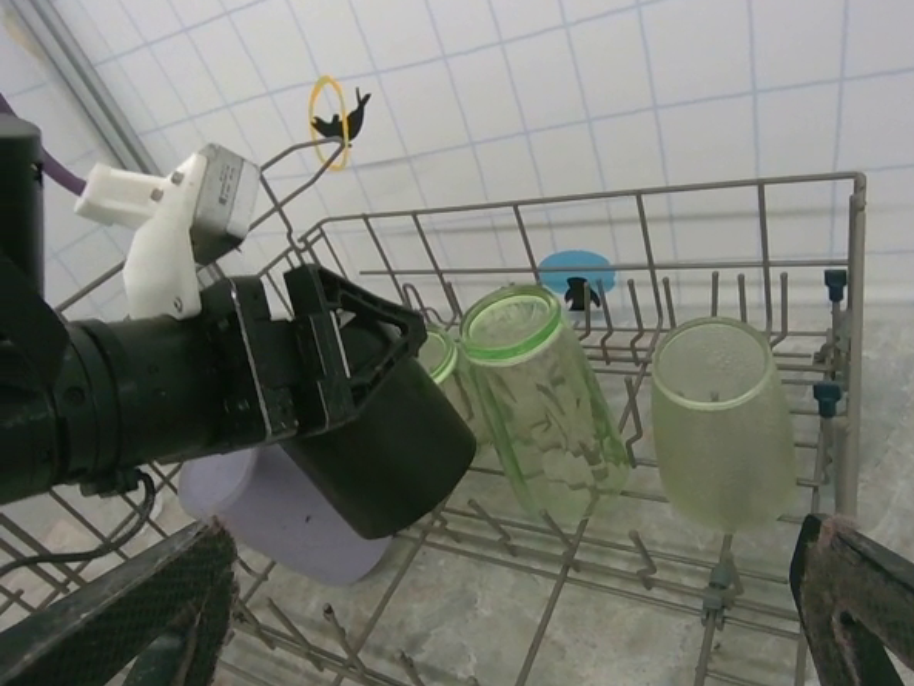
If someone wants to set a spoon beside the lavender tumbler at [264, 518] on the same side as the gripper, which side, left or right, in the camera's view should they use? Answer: right
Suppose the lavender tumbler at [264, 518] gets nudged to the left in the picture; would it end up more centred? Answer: no
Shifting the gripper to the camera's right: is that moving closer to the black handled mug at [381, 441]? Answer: no
